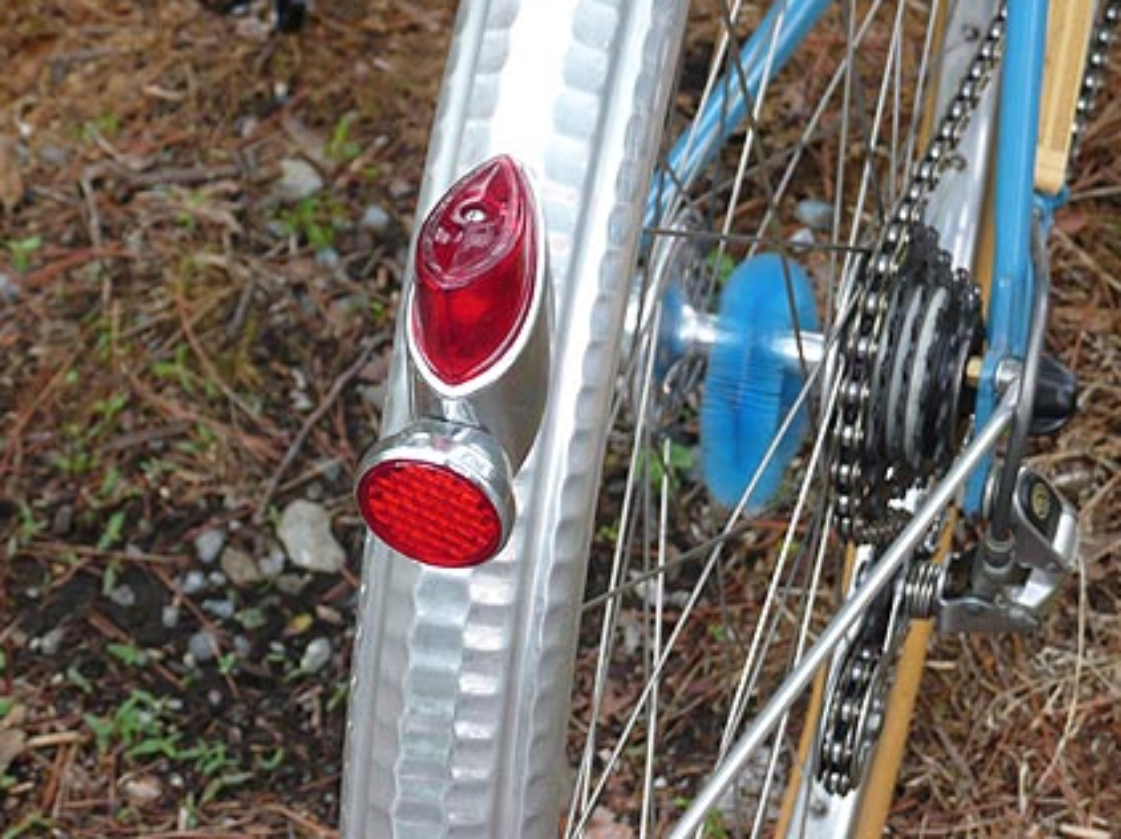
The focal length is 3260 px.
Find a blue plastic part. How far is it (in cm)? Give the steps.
Position in the image: (755, 381)
Endpoints: (734, 505), (771, 256)
Size in the image = sqrt((771 - 734)^2 + (505 - 256)^2) = 252 px
Physical size ≈ 8.8 cm
Depth = focal length * physical size / size in the image = 3260 * 8.8 / 252 = 113.8 cm
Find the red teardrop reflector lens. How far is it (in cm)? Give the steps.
Position in the image: (476, 272)
Endpoints: (450, 383), (500, 157)
Size in the image = sqrt((500 - 450)^2 + (383 - 157)^2) = 231 px
Physical size ≈ 5.6 cm
Depth = focal length * physical size / size in the image = 3260 * 5.6 / 231 = 79.0 cm
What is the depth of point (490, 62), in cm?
83.0
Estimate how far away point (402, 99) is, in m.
1.493
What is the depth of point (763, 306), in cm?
114.4
